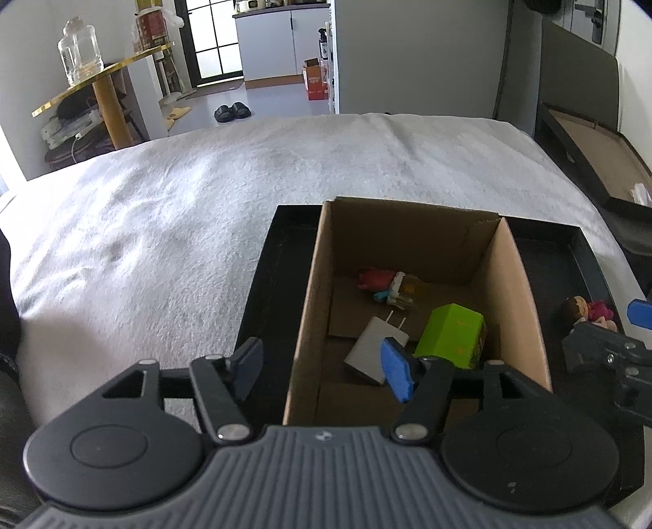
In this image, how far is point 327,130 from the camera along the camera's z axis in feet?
1.796

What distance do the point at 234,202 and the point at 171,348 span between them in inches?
9.01

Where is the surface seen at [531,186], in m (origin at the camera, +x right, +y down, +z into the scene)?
(0.343, -0.137, 0.394)

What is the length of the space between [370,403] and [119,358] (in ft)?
0.784

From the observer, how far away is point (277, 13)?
168.1 centimetres

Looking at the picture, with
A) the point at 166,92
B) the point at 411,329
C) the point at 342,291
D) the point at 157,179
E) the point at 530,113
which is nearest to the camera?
the point at 411,329

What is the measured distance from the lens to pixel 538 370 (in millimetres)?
139

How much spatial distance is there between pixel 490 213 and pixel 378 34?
4.365ft

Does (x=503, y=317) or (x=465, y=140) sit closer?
(x=503, y=317)

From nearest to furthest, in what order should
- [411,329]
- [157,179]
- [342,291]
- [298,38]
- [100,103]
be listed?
1. [411,329]
2. [342,291]
3. [157,179]
4. [100,103]
5. [298,38]

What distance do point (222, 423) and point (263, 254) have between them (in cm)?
23.1

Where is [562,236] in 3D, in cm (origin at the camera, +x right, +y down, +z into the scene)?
(31.1, -4.4, 29.9)

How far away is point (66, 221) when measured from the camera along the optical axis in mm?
433

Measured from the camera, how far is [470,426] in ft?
0.187

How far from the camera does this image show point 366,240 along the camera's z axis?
9.82 inches

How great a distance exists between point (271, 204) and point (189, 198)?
0.465ft

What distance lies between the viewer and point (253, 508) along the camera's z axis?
0.124 ft

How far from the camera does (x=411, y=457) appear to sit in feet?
0.166

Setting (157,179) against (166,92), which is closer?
(157,179)

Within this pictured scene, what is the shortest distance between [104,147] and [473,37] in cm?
180.3

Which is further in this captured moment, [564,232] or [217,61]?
[217,61]

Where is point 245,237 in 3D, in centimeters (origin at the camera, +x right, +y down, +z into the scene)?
(-8.9, -3.9, 34.5)

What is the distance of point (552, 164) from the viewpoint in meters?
0.433
